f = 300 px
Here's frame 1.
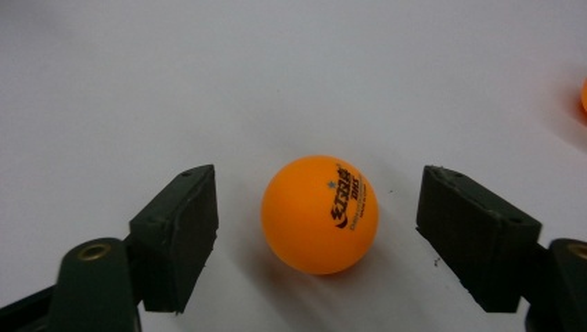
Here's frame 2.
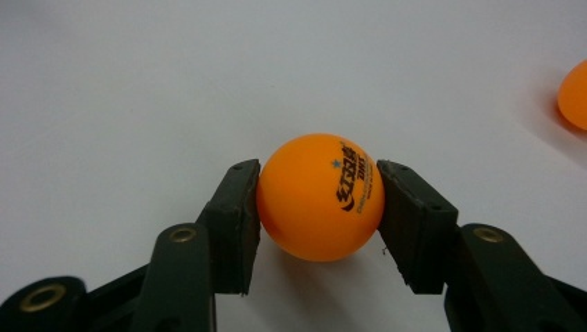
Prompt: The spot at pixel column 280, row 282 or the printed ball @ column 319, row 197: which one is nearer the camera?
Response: The printed ball @ column 319, row 197

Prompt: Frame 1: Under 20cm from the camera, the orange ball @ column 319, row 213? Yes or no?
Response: Yes

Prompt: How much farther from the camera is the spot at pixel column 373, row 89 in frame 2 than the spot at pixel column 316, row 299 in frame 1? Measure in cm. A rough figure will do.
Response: 5cm

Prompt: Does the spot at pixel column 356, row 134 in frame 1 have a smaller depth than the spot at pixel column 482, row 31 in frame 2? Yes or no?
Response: Yes

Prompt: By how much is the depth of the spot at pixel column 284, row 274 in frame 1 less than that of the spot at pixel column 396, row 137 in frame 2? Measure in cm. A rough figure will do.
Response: 3cm

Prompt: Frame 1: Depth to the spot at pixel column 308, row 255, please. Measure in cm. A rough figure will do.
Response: 9cm

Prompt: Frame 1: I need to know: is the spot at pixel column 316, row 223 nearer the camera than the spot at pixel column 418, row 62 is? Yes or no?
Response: Yes

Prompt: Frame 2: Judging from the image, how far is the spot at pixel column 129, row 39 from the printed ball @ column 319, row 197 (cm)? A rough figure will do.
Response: 16cm

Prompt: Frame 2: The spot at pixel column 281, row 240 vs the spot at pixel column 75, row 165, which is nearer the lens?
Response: The spot at pixel column 281, row 240

